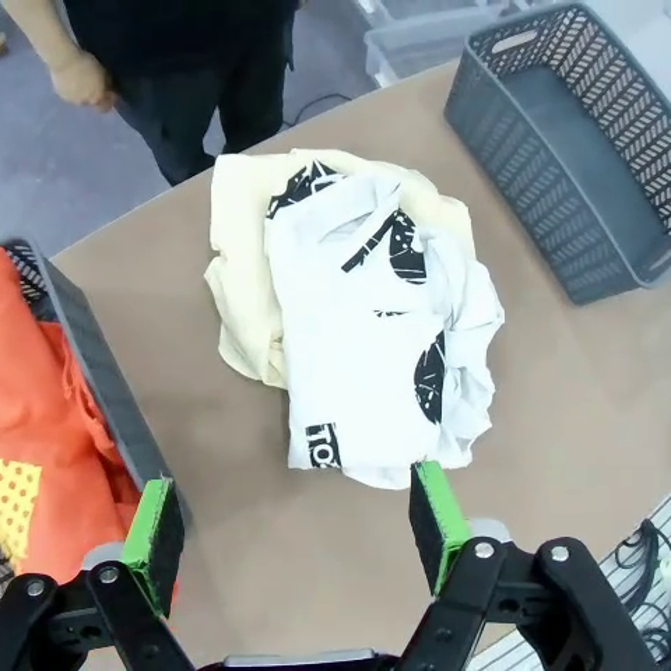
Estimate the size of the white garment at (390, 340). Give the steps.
Actual size: about 27.5 cm
Edge pixels: (372, 171), (407, 485)
Apparent size = sqrt((407 - 372)^2 + (485 - 171)^2) = 316 px
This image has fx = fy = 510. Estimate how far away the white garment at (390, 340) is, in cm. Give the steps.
Distance from the camera = focal length * actual size / apparent size = 510 * 27.5 / 316 = 44.4 cm
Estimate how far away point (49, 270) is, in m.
0.39
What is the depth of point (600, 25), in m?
0.41
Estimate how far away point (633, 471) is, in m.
0.46
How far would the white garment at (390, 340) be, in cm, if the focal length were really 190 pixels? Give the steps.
Distance from the camera = focal length * actual size / apparent size = 190 * 27.5 / 316 = 16.5 cm
